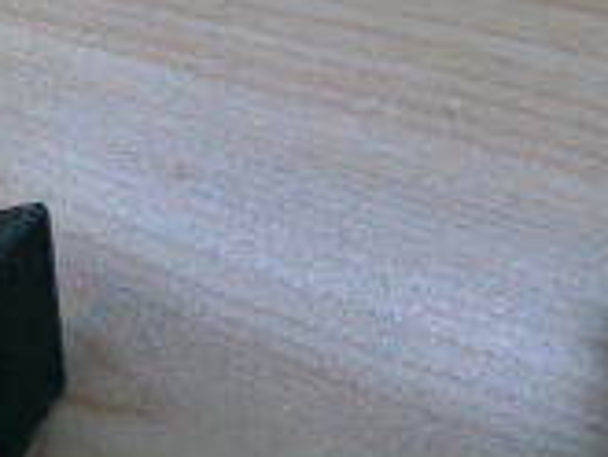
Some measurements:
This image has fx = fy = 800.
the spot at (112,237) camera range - 4.4 inches
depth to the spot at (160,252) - 4.3 inches
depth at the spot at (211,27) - 5.0 inches
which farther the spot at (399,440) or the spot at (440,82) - the spot at (440,82)
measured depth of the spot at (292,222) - 4.4 inches
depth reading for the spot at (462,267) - 4.3 inches
